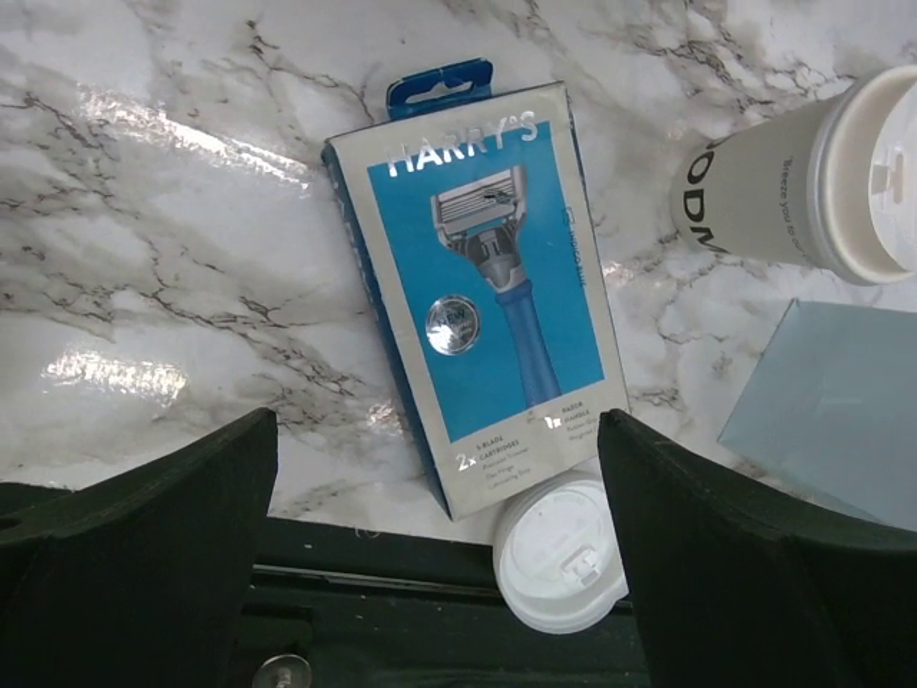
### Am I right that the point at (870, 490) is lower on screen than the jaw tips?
Yes.

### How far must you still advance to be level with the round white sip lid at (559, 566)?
Around 1.3 inches.

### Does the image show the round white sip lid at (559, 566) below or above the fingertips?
Below.

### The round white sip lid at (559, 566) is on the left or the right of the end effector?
Right.

